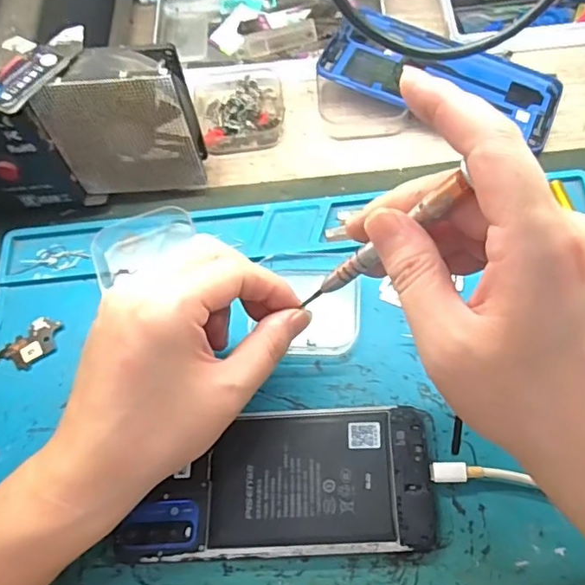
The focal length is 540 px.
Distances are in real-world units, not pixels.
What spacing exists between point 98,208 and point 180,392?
0.649ft

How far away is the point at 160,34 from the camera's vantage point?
47.9 centimetres

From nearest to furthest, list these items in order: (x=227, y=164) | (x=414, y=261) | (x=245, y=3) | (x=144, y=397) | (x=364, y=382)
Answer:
1. (x=414, y=261)
2. (x=144, y=397)
3. (x=364, y=382)
4. (x=227, y=164)
5. (x=245, y=3)

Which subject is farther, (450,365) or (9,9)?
(9,9)

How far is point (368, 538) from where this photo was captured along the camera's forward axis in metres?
0.245

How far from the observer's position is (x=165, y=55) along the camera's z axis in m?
0.324

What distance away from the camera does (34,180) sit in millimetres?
359

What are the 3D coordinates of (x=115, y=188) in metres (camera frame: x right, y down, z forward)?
(-0.114, -0.064, 0.382)

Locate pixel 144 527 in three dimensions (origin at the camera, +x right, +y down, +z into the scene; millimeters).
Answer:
(-72, 117, 260)

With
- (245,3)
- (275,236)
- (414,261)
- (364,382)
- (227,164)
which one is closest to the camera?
(414,261)

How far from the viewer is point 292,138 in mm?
400

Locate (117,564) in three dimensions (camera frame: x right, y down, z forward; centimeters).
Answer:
(-8.7, 13.8, 26.4)

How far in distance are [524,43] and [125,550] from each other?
16.84 inches

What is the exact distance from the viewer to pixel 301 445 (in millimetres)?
273

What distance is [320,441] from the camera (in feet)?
0.894

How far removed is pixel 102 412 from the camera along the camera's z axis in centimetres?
22.7

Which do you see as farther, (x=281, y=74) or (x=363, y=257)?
(x=281, y=74)

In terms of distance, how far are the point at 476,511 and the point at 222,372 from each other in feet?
0.470

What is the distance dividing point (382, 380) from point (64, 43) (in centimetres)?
24.9

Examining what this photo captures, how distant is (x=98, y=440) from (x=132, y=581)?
8.9 centimetres

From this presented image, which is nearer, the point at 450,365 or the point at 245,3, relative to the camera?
the point at 450,365

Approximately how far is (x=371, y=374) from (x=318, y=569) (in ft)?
0.350

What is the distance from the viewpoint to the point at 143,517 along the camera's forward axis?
0.856ft
